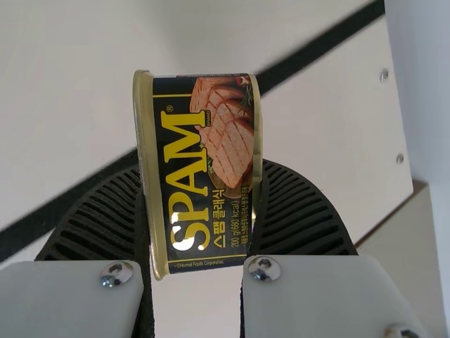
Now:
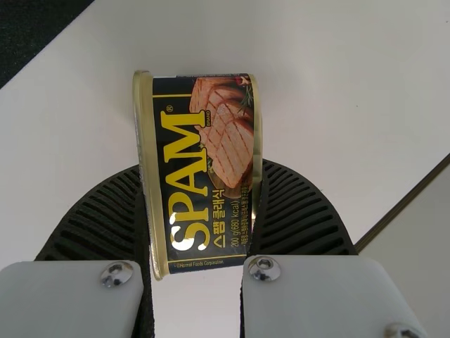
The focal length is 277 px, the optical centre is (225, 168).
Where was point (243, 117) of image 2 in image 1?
moved
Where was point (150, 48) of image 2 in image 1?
hidden
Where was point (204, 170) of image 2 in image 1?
moved
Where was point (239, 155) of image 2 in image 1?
moved
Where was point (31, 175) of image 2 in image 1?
hidden
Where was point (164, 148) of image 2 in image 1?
moved
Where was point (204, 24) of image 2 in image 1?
hidden
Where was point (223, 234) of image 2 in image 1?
moved
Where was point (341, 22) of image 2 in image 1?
hidden
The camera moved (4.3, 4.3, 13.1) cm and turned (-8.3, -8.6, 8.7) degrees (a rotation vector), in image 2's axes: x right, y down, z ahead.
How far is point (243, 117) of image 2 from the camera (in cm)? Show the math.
Same point in image 1: it moved, so can't triangulate
Depth by eye: about 10.2 cm
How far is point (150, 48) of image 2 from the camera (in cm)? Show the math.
Same point in image 1: hidden, so can't triangulate
Depth by eye: about 15.7 cm
